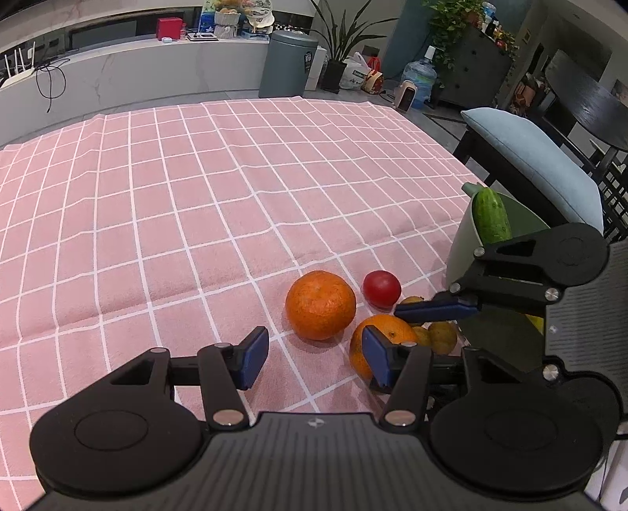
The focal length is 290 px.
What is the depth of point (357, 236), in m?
0.275
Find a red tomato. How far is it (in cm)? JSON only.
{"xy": [380, 288], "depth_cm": 22.0}
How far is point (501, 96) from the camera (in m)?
2.700
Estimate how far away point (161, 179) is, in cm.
25.6
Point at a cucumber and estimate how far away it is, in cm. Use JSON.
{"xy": [491, 222], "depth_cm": 22.1}
